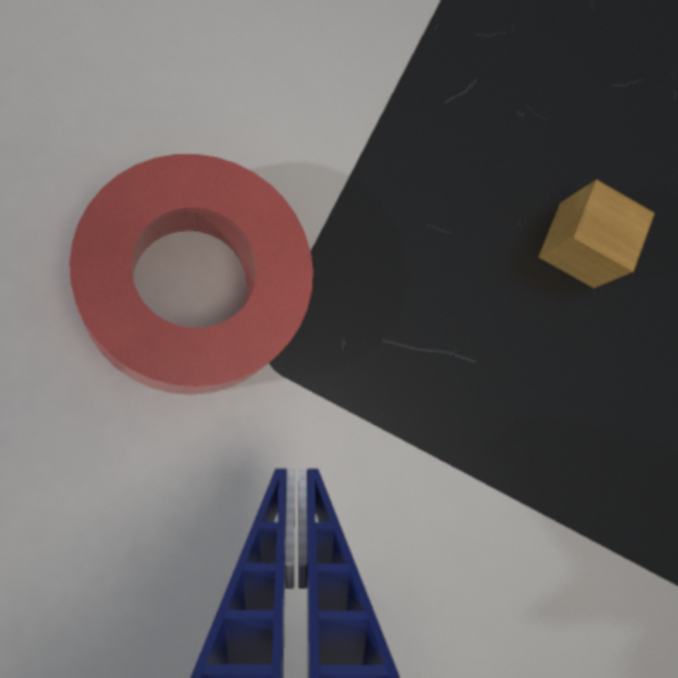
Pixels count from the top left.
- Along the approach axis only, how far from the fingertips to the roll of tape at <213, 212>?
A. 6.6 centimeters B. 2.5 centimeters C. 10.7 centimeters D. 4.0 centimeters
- A.
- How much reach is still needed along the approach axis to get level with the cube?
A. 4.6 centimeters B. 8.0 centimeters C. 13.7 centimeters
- B.
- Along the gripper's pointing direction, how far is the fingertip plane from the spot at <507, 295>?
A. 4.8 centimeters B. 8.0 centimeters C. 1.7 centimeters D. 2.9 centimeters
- B.
